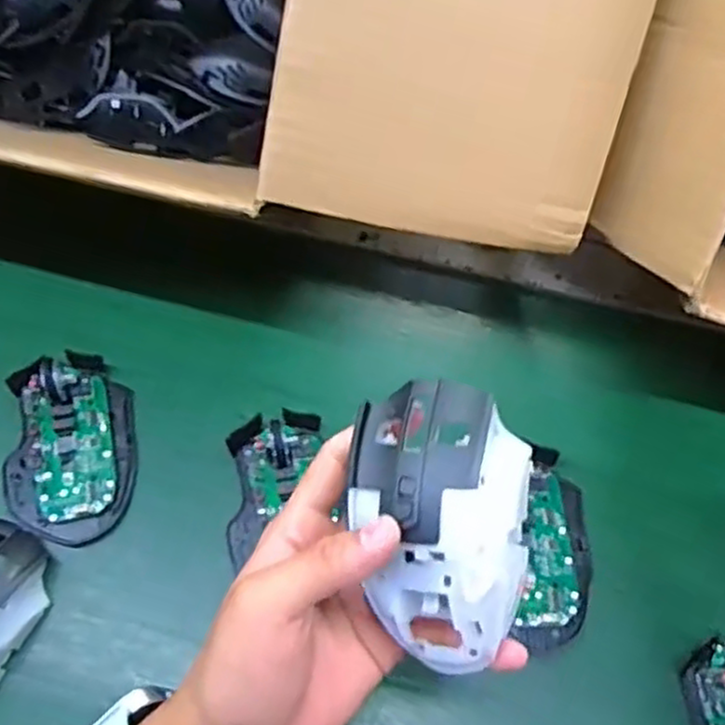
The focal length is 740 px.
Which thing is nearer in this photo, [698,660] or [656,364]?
[698,660]

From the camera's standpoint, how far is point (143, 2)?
512mm

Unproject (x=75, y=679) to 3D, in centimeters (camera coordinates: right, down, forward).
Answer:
(-14.9, 16.6, 37.8)

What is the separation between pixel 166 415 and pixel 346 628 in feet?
0.617

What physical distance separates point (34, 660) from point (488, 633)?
0.250 metres

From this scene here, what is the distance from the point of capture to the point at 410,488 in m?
0.280

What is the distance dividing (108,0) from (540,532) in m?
0.428

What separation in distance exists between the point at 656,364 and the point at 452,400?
30.6 cm

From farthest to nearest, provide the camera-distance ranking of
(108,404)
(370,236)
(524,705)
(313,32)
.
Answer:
1. (370,236)
2. (108,404)
3. (524,705)
4. (313,32)

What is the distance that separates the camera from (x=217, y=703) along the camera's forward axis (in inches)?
10.56

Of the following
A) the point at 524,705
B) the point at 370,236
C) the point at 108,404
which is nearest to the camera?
the point at 524,705

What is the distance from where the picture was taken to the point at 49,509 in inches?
16.33

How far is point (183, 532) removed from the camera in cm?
41.7

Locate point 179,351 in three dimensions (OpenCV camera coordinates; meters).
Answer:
(-0.112, -0.007, 0.453)

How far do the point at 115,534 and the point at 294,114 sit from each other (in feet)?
0.814

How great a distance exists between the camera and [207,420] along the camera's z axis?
17.39 inches

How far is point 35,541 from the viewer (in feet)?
1.311

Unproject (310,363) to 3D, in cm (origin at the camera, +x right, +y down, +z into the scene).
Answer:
(-3.2, 0.1, 45.6)

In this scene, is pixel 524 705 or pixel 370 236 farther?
pixel 370 236

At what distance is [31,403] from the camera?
441mm

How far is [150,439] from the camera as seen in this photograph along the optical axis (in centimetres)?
44.3

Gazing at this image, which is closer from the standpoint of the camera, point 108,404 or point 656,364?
point 108,404

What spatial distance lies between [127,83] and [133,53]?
21 mm
